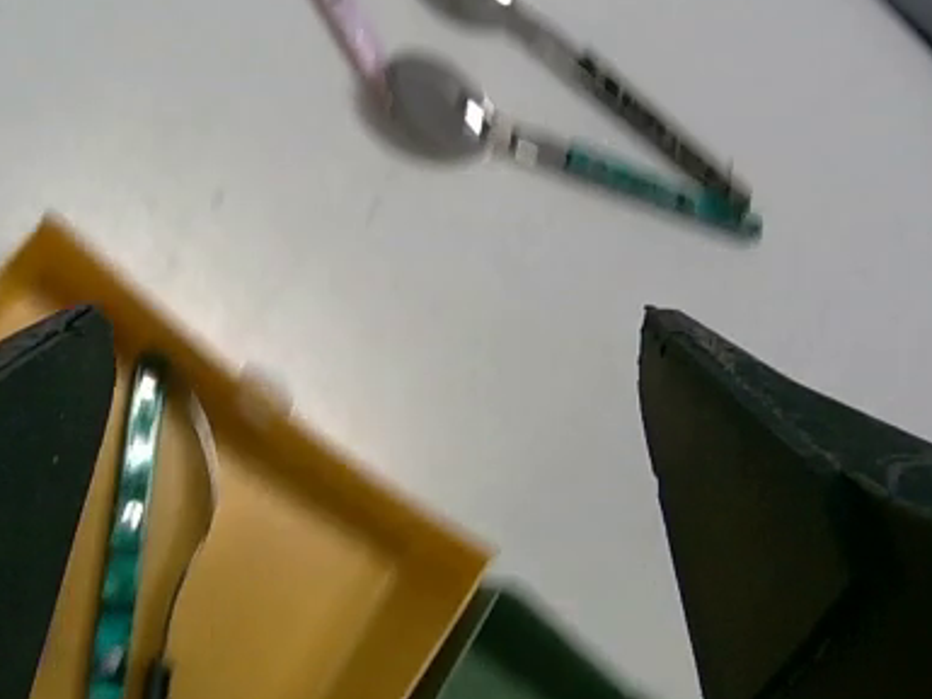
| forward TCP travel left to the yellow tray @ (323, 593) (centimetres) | 3.4 |
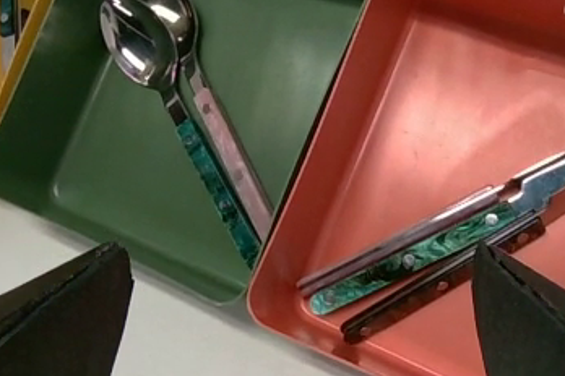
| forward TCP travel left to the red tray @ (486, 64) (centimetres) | 18.7 |
